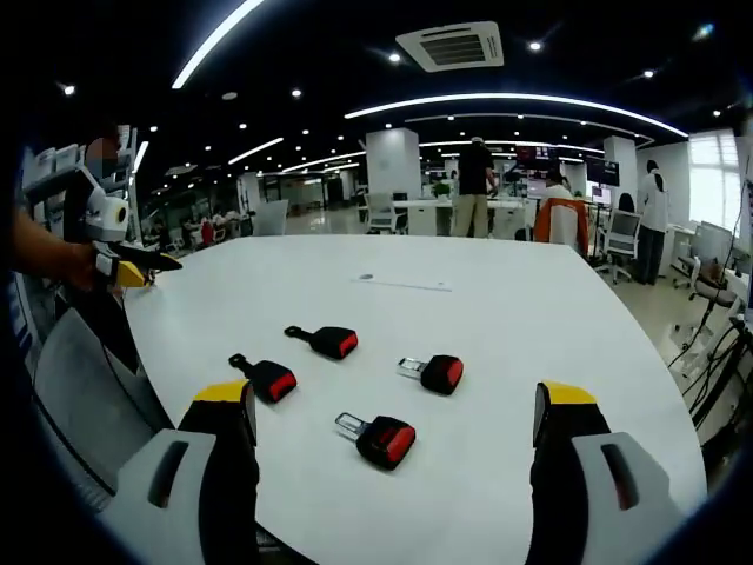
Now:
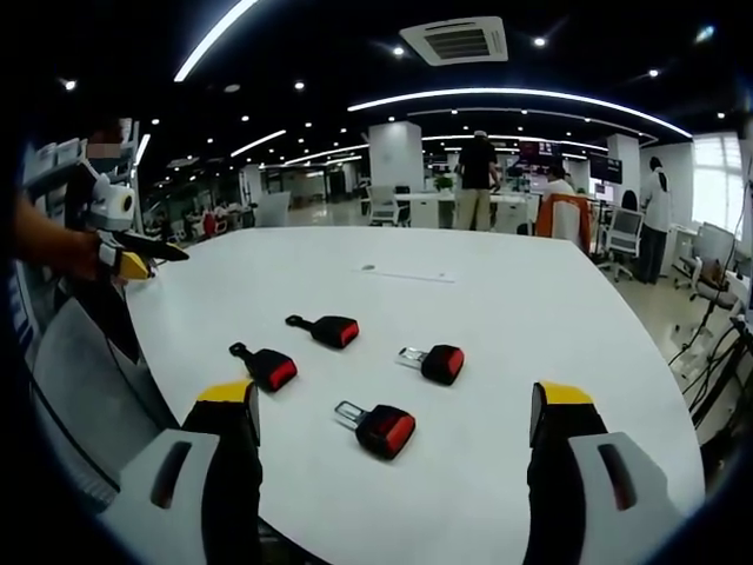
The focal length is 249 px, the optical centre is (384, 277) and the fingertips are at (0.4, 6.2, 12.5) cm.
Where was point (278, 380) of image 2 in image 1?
[277, 392]
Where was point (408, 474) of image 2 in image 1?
[409, 484]
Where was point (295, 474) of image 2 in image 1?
[296, 484]
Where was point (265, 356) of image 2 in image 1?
[264, 367]
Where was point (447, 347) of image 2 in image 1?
[446, 358]
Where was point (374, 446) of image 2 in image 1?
[375, 457]
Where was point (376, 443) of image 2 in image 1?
[377, 454]
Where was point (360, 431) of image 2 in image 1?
[361, 442]
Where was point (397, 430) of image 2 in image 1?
[397, 441]
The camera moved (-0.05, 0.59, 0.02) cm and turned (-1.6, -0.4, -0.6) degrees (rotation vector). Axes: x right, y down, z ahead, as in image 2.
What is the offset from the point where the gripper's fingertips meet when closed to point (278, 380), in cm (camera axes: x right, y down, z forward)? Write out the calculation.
In image 1: (277, 392)
Lens distortion: too large to triangulate
Estimated depth ~ 28.7 cm
Right of the camera ~ -14.0 cm
Down from the camera ~ 13.7 cm
Offset = (right, down, depth) - fingertips = (-14.0, 13.7, 28.7) - (0.4, 6.2, 12.5) = (-14.4, 7.5, 16.2) cm
Is that point where the fingertips would close? no
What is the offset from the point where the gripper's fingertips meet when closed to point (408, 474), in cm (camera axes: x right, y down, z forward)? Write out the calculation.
In image 1: (409, 484)
Lens distortion: too large to triangulate
Estimated depth ~ 17.8 cm
Right of the camera ~ 2.3 cm
Down from the camera ~ 18.5 cm
Offset = (right, down, depth) - fingertips = (2.3, 18.5, 17.8) - (0.4, 6.2, 12.5) = (1.9, 12.3, 5.3) cm
Is that point where the fingertips would close? no
